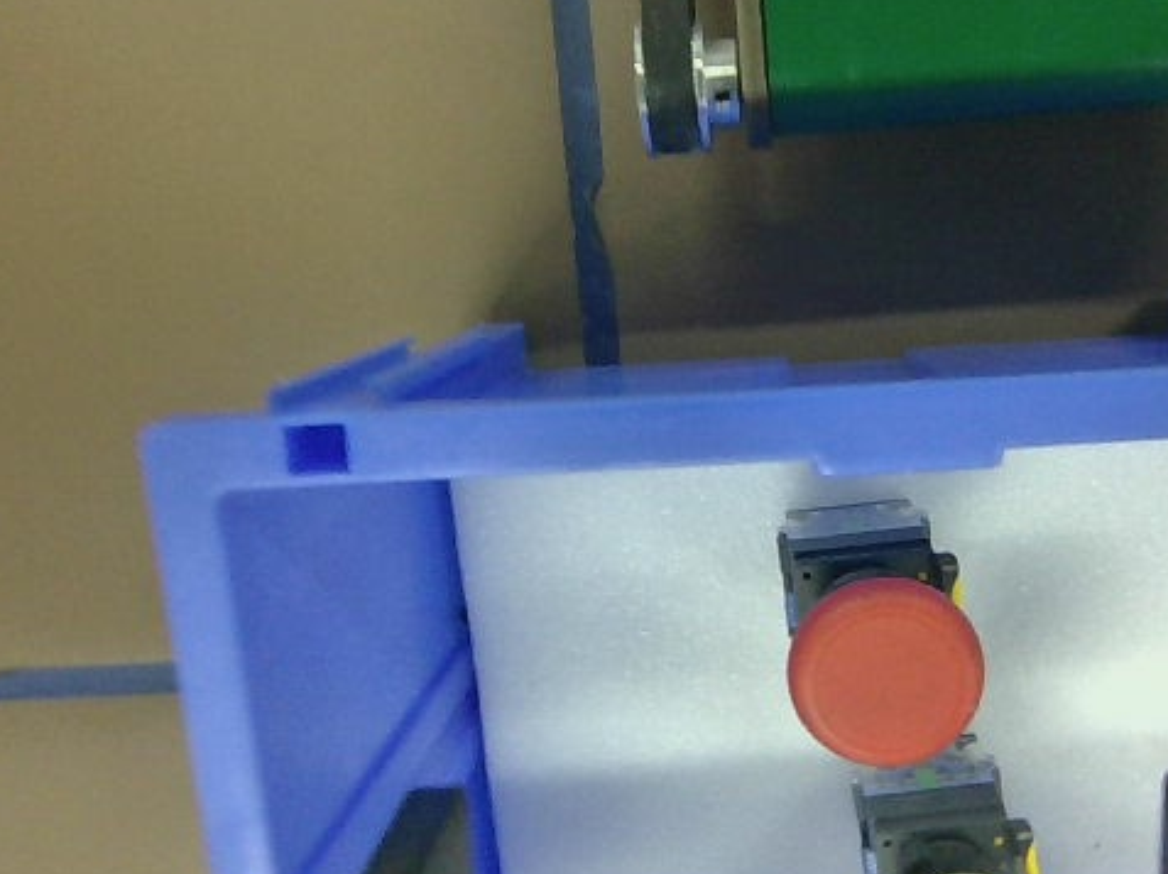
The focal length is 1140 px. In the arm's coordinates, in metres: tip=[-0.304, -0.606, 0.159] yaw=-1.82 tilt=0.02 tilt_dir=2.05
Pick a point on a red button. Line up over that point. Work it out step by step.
Red button: pixel (885, 654)
Where the gripper would land: (788, 633)
Gap right in the image ≈ 0.018 m
Gap up in the image ≈ -0.003 m
Image right, in the arm's axes = (cos(yaw), sin(yaw)) = (cos(-1.82), sin(-1.82)) = (-0.247, -0.969)
Image up, in the arm's axes = (-sin(yaw), cos(yaw)) = (0.969, -0.247)
Move = gap right * image right + gap up * image up = 0.018 * (-0.247, -0.969) + (-0.003) * (0.969, -0.247) = (-0.007, -0.017) m
Target = tip + move = (-0.304, -0.606) + (-0.007, -0.017) = (-0.311, -0.623) m
Length of the move = sqrt((-0.007)^2 + (-0.017)^2) = 0.018 m
Already lined up (within 0.02 m)? 0.018 < 0.02, so yes
